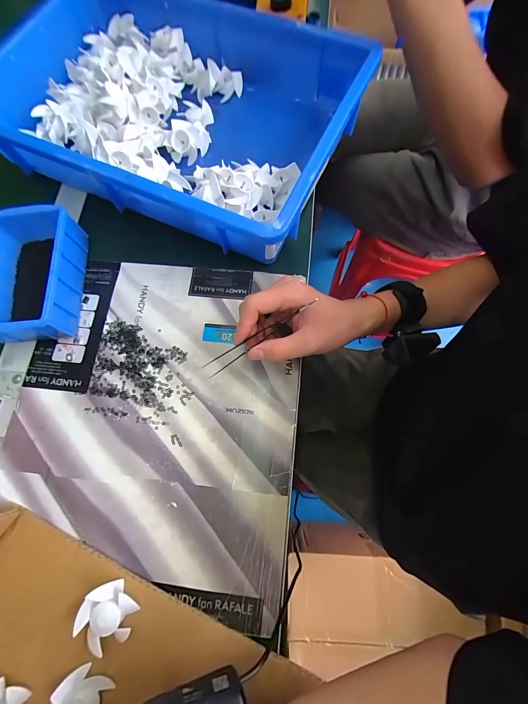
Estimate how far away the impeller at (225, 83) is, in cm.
44.6
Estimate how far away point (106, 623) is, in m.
0.241
